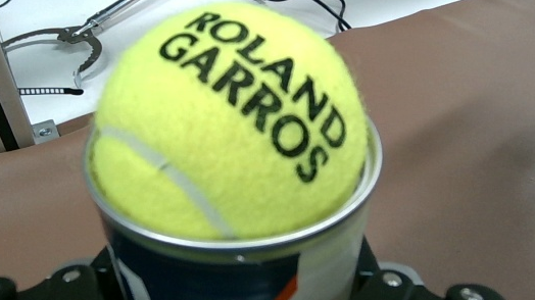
<question>Could you work out how far sideways the hand must move to line up with the can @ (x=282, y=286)? (in centimeters) Format: JSON Count left as positive.</question>
<answer>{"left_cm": -1.4}</answer>
<question>How far am I from the yellow-green ball @ (x=230, y=136), measured at the fingertips? (in centimeters) Format: JSON</question>
<answer>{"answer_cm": 10.2}</answer>
